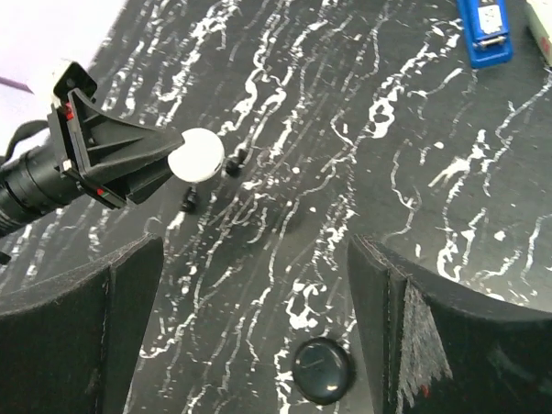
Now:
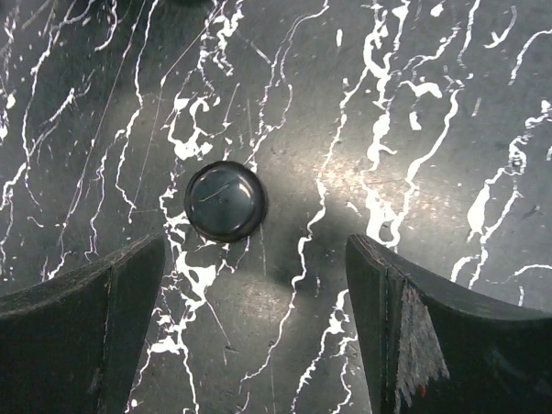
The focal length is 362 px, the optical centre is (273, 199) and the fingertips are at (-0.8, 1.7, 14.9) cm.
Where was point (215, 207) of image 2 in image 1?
[313, 374]
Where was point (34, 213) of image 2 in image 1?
[192, 350]
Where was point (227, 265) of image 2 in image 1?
out of view
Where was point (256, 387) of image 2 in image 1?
out of view
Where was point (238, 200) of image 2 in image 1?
[330, 372]
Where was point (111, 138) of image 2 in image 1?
[249, 304]
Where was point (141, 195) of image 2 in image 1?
[263, 351]
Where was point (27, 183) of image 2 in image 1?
[193, 327]
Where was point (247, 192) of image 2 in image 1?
[337, 365]
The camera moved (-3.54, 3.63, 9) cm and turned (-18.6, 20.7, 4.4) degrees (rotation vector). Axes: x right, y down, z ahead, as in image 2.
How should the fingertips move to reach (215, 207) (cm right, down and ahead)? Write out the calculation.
Same point in image 1: (313, 374)
Lens distortion: small
Corrected for the turn = (313, 374) rotated by (18.6, -20.7, -4.4) degrees = (190, 247)
Disparity in y = 247 - 207 = 40 px
Pixels from centre = 247 - 199 = 48 px
Depth = (focal length × move down - pixels from centre × move ahead) / disparity = (362 × 3.63 - 48 × 9) / 40 = (1314.06 - 432) / 40 = 882.06 / 40 = 22.1 cm
Right of the camera = (x - centre x) × depth / focal length = (215 - 273) × 22.1 / 362 = -3.5 cm
Down from the camera = (y - centre y) × depth / focal length = (207 - 199) × 22.1 / 362 = 0.5 cm
From the fingertips = (right, down, depth) - fingertips = (-3.5, 0.5, 22.1) - (-0.8, 1.7, 14.9) = (-2.7, -1.2, 7.2) cm
Between the fingers? no
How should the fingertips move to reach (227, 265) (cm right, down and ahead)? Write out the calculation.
Same point in image 1: out of view, so can't triangulate
Depth ≈ 22.9 cm
Right of the camera = (x - centre x) × depth / focal length = (227 - 273) × 22.9 / 362 = -2.9 cm
Down from the camera = (y - centre y) × depth / focal length = (265 - 199) × 22.9 / 362 = 4.2 cm
From the fingertips = (right, down, depth) - fingertips = (-2.9, 4.2, 22.9) - (-0.8, 1.7, 14.9) = (-2.1, 2.5, 8.0) cm
Between the fingers? no
